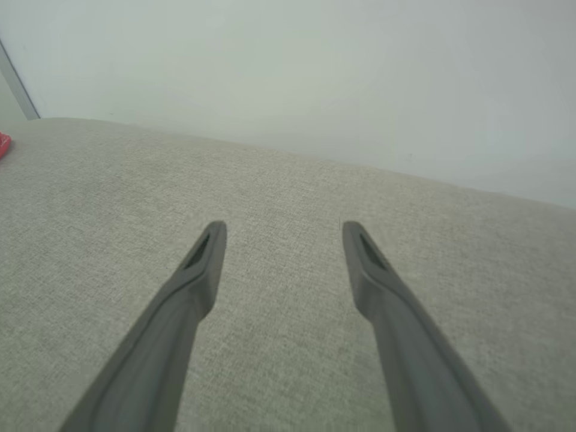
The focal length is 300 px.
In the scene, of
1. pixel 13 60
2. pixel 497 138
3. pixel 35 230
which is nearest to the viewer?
pixel 35 230

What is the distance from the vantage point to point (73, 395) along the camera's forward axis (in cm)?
12.5

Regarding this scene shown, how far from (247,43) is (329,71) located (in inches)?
5.18

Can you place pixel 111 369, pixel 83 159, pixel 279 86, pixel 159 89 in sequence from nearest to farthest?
pixel 111 369 → pixel 83 159 → pixel 279 86 → pixel 159 89

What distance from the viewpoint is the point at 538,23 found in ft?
0.956

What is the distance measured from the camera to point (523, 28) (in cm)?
29.9

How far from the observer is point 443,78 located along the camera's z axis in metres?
0.355

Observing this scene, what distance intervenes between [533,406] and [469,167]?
34.8cm

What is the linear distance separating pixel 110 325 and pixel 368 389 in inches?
5.19

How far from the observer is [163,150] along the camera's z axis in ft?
1.092

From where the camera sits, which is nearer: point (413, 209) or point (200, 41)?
point (413, 209)

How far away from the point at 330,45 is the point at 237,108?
0.188 metres

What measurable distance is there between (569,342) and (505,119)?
0.303 metres

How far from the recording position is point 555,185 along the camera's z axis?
36.8 centimetres

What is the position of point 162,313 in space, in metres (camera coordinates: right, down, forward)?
(-0.031, 0.024, 0.071)

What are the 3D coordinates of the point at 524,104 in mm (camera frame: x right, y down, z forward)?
(275, -130, 335)

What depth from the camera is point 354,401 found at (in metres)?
0.123

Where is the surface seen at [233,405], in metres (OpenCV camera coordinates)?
(-0.023, 0.080, 0.123)

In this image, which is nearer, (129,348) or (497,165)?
(129,348)

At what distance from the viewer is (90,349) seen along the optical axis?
14.2 cm

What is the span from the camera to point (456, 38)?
12.88 inches

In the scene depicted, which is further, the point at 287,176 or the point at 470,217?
the point at 287,176

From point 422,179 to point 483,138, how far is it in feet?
0.534
